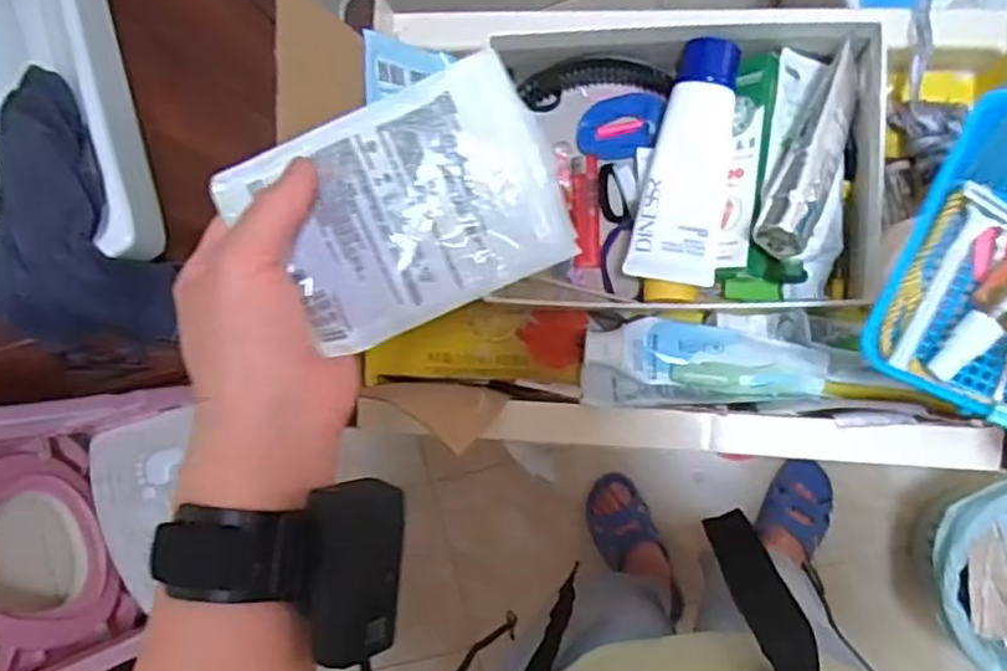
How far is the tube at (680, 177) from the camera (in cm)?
49.4
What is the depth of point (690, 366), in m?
0.490
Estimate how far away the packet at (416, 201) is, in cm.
34.5
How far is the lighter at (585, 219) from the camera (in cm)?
54.9
